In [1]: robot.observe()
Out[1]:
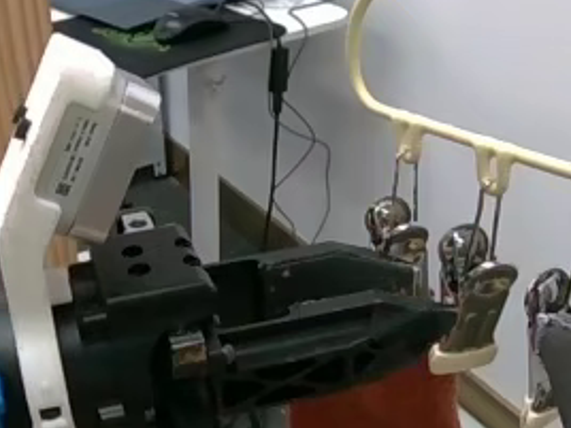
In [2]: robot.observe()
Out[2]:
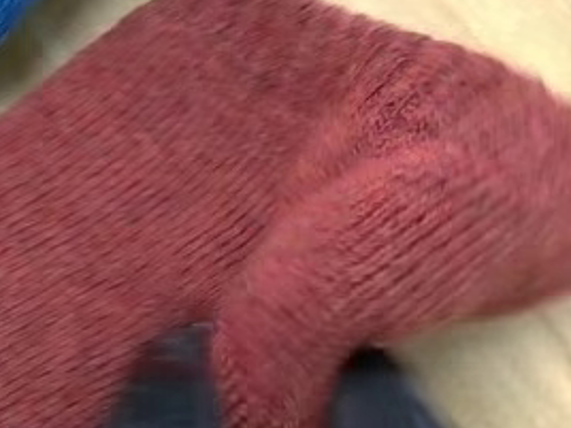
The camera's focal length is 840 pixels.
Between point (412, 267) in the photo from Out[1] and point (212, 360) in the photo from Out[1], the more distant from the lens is point (412, 267) in the photo from Out[1].
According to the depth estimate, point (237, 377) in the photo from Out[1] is 8.9 inches from the camera.
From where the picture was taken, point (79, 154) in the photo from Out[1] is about 7.8 inches away.
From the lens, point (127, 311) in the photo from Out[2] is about 3.8 inches away.
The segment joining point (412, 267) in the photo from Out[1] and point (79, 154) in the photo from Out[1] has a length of 4.9 inches.
